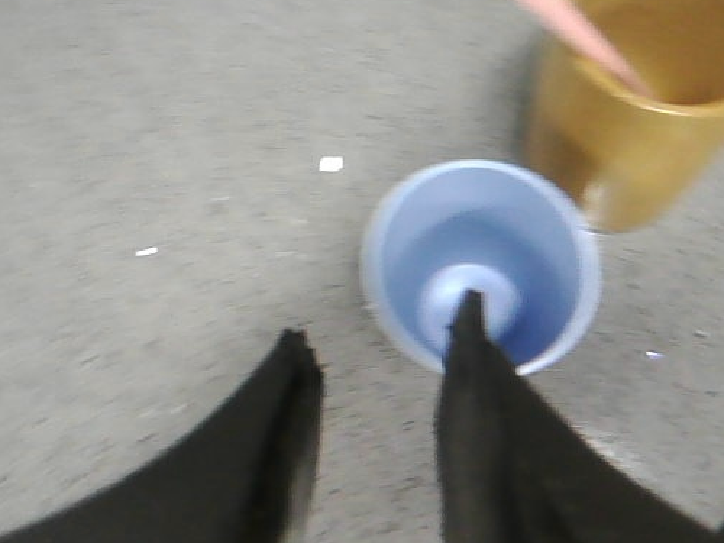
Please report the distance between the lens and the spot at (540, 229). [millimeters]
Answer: 269
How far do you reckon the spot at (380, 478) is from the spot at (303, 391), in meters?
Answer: 0.243
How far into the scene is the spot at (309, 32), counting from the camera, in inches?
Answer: 15.5
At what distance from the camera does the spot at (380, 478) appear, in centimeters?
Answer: 33.5
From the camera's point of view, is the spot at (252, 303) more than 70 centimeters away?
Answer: no
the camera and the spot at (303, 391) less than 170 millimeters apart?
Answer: yes
